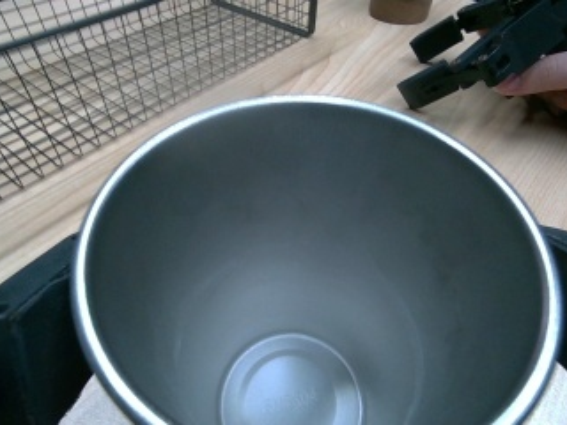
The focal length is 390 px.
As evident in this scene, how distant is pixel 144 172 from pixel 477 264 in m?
0.07

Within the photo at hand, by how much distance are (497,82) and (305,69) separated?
0.516 feet

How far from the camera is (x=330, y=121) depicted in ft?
0.30

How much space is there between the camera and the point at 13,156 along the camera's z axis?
0.25 m

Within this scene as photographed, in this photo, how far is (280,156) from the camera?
0.356 ft

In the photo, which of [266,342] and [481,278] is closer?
[481,278]

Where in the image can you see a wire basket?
(85, 91)

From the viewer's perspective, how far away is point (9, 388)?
60 mm

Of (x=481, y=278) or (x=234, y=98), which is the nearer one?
(x=481, y=278)

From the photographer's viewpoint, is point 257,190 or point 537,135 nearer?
point 257,190

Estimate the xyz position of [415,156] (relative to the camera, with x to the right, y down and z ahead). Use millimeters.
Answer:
(29, -12, 85)

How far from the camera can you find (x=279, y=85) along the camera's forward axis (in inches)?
12.65

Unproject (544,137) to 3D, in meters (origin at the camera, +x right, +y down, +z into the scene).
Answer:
(0.194, -0.056, 0.284)

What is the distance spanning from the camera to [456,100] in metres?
0.32

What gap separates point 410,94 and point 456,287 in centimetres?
23.7

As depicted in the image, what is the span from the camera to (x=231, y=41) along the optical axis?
372mm

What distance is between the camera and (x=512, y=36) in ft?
0.79

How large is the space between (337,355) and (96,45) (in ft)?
1.19

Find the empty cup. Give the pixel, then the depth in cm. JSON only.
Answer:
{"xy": [305, 266], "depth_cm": 12.6}
